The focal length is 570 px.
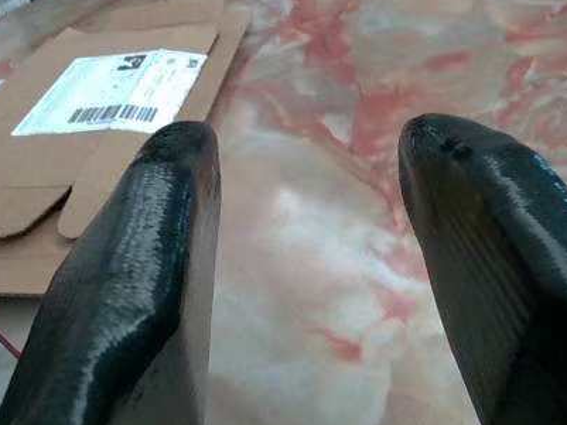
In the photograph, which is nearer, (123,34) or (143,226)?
(143,226)

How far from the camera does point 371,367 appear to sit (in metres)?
0.171

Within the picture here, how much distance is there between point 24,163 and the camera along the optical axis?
0.957 feet

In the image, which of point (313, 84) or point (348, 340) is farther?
point (313, 84)

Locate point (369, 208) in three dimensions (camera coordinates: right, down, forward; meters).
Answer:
(0.033, -0.002, 0.229)

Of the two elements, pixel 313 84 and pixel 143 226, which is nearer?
pixel 143 226

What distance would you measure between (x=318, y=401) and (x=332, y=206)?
0.089 metres

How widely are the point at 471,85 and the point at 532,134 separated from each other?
5.4 cm

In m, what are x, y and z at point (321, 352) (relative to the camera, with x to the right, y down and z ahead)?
(0.011, 0.042, 0.178)

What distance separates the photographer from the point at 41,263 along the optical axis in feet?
0.768

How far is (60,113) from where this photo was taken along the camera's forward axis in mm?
327

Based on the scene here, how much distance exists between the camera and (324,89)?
1.036ft

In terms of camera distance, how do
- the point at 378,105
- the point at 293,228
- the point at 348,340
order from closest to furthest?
the point at 348,340 → the point at 293,228 → the point at 378,105

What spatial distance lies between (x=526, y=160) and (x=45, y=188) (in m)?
0.245

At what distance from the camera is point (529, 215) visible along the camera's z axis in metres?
0.065

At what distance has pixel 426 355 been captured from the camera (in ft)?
0.562

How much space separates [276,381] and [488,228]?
0.386 feet

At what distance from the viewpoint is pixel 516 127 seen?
0.254 meters

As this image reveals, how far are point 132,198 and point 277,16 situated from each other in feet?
1.271

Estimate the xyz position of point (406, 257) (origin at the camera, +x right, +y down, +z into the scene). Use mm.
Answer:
(42, 15, 203)

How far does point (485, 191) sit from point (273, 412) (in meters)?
0.115

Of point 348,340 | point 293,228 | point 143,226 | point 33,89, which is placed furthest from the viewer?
point 33,89

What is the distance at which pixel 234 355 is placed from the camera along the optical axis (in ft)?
0.600
